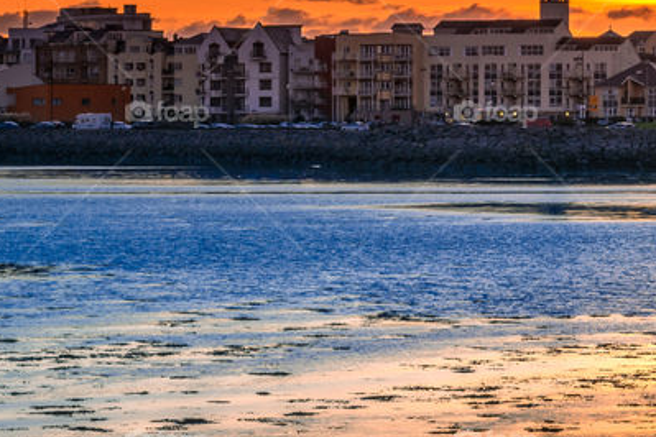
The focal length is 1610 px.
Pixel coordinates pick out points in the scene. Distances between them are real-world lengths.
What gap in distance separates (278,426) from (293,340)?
6.73 metres

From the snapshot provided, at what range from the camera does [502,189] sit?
74596mm

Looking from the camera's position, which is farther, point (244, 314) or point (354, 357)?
point (244, 314)

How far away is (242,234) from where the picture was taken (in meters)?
45.8

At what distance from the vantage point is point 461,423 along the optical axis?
16.6 meters

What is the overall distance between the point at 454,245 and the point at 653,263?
750 cm

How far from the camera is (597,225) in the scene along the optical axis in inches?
1916

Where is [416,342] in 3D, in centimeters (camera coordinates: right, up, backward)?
(127, -177, -2301)

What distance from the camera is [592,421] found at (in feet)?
54.3

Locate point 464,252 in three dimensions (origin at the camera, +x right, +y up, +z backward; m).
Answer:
(3.37, -0.84, -39.68)

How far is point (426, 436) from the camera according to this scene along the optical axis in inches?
627

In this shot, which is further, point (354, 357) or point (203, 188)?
point (203, 188)

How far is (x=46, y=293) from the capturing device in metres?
30.2

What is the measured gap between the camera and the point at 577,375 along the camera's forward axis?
777 inches

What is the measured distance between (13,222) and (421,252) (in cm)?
1659

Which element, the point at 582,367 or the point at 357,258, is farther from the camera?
the point at 357,258

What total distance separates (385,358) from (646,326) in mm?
5242

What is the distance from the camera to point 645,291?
97.4ft

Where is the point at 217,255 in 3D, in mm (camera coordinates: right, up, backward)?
(-2595, -871, -38618)

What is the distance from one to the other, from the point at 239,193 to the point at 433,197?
9182 mm

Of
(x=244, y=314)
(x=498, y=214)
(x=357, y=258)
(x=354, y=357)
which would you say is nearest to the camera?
(x=354, y=357)

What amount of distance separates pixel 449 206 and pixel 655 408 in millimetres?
43706

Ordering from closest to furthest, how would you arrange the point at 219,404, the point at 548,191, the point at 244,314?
the point at 219,404 < the point at 244,314 < the point at 548,191
